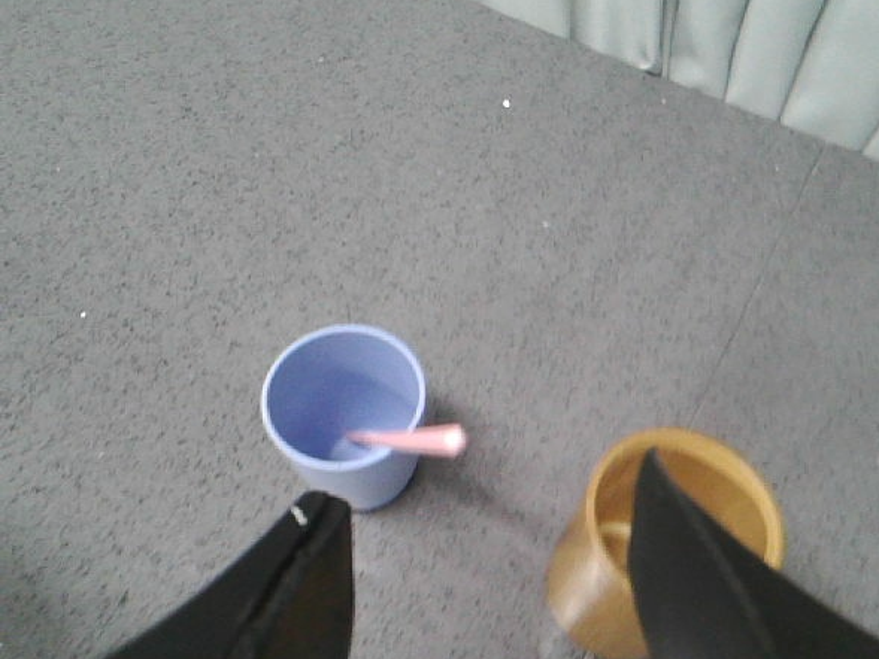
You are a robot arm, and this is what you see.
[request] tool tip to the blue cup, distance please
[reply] Distance is 30.0 centimeters.
